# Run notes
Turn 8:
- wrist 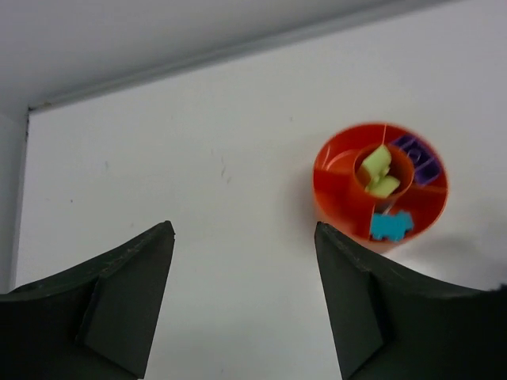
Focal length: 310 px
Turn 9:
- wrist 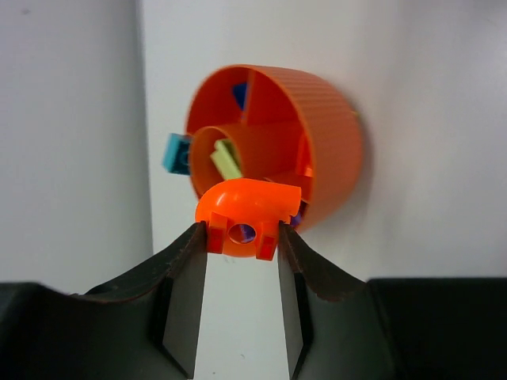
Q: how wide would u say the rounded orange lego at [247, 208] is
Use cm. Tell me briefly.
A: About 4.0 cm.
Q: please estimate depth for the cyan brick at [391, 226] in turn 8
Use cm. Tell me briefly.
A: Looks like 30.7 cm.
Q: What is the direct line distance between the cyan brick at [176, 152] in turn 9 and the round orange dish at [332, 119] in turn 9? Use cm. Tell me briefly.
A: Straight line: 13.6 cm.
